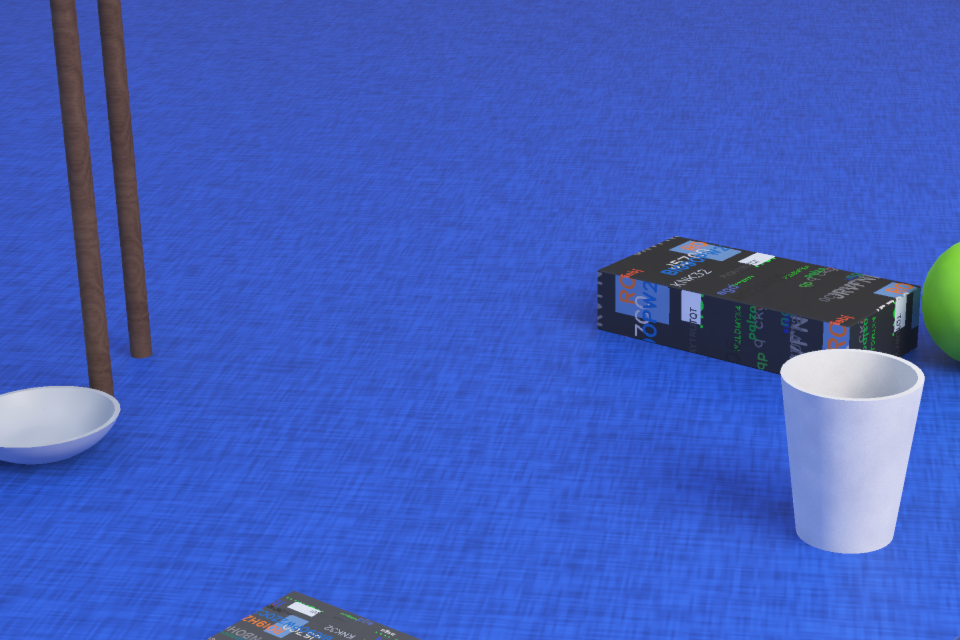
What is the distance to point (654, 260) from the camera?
117.7cm

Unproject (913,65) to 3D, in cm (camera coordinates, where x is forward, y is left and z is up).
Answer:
(189.2, -44.6, 26.2)

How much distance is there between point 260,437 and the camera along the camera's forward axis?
3.367 ft

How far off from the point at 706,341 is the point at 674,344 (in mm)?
24

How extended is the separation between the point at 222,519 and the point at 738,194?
65.9cm

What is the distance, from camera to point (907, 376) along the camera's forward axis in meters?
0.882

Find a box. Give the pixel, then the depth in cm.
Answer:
(752, 305), 109.4 cm

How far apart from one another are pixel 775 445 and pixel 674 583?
0.170 meters

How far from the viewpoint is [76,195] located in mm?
1021

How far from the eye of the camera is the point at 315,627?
79.7 centimetres

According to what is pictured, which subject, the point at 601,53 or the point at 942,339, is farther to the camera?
the point at 601,53

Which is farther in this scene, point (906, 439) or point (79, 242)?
point (79, 242)

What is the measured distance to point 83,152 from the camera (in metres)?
1.014

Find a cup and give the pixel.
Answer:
[849,444]

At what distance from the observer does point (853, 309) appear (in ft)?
3.548

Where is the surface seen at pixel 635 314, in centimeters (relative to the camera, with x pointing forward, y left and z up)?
(115.3, -9.8, 0.3)

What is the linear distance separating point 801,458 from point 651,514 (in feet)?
0.296

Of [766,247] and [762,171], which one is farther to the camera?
[762,171]

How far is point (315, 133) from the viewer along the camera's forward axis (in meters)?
1.681
